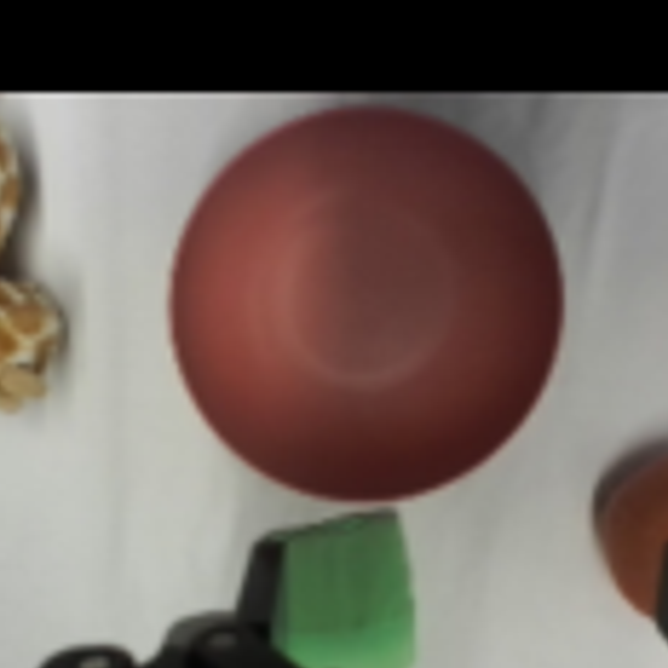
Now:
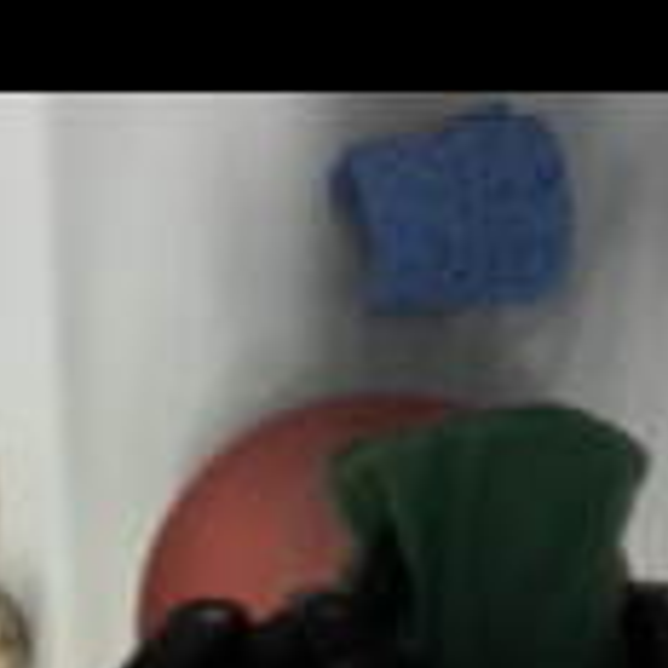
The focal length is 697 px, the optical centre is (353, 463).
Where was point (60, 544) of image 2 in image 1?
[97, 248]
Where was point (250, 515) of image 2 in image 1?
[261, 229]
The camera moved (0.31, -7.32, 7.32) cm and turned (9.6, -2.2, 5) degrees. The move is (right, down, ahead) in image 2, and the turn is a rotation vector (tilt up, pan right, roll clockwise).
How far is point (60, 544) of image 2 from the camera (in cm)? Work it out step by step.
Match in image 1: (97, 248)
Lens distortion: small
Corrected for the turn = (97, 248) rotated by (-9.6, 2.2, -5) degrees = (123, 393)
Disparity in y = 393 - 544 = -151 px
Pixels from centre = 393 - 463 = -70 px
Depth = (focal length * move down - pixels from centre * move ahead) / disparity = (697 * (-7.32) - (-70) * 7.32) / (-151) = (-5102.04 - (-512.4)) / (-151) = -4589.64 / (-151) = 30.4 cm
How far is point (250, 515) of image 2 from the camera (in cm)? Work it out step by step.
Match in image 1: (261, 229)
Lens distortion: small
Corrected for the turn = (261, 229) rotated by (-9.6, 2.2, -5) degrees = (277, 361)
Disparity in y = 361 - 515 = -154 px
Pixels from centre = 361 - 463 = -102 px
Depth = (focal length * move down - pixels from centre * move ahead) / disparity = (697 * (-7.32) - (-102) * 7.32) / (-154) = (-5102.04 - (-746.64)) / (-154) = -4355.4 / (-154) = 28.3 cm
